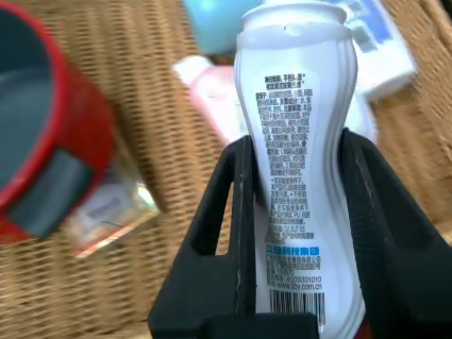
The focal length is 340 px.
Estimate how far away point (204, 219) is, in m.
0.091
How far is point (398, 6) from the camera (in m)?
0.280
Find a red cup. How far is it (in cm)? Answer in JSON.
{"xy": [24, 120], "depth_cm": 25.2}
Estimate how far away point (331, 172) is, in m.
0.113
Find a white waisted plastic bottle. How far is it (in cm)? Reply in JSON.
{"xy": [297, 60], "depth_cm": 10.6}
